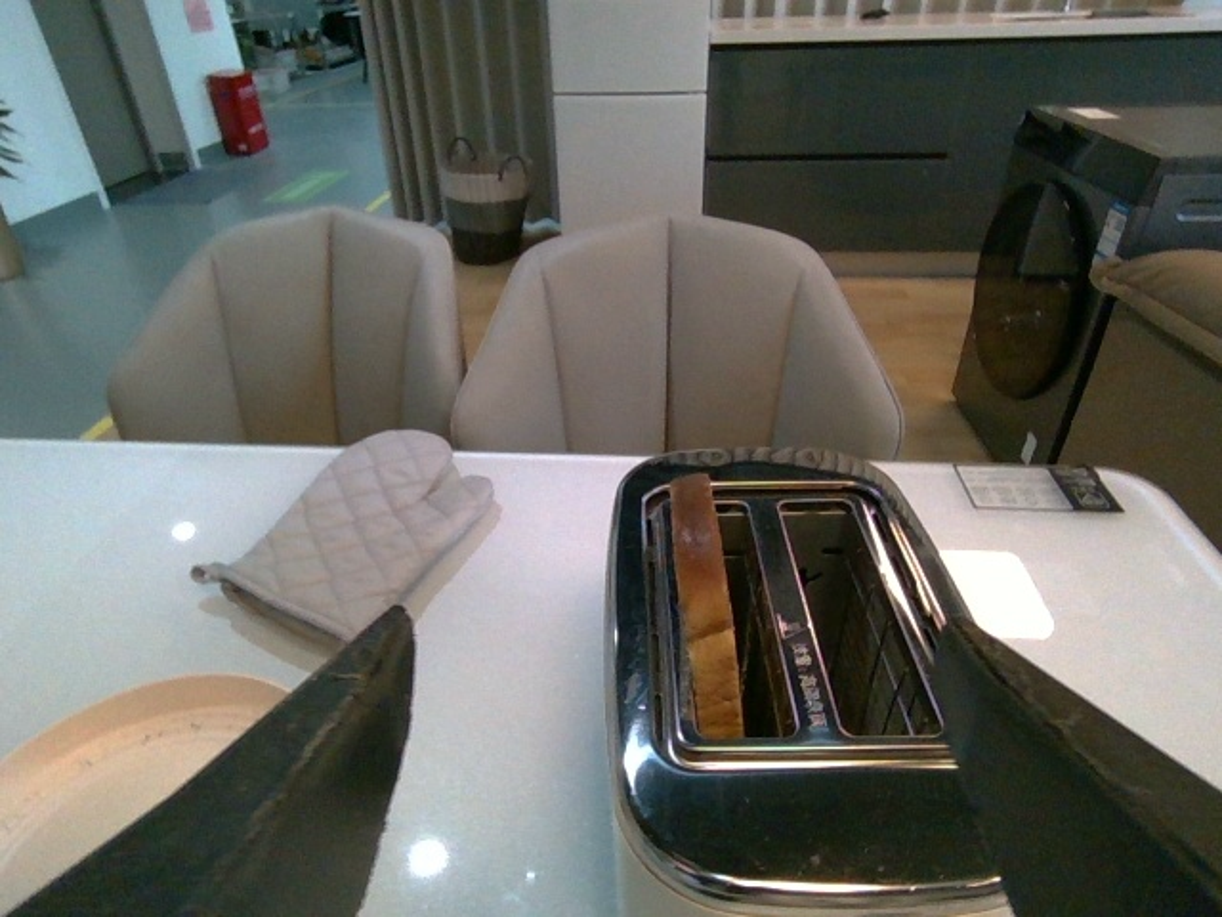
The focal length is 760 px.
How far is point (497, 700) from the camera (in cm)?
52.3
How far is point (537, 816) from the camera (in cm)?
45.0
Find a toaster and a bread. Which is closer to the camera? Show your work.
Toaster: at (793, 803), depth ≈ 25.0 cm
Bread: at (703, 608), depth ≈ 30.5 cm
Comparison: 25.0 < 30.5
Answer: toaster
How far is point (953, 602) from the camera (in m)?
0.33
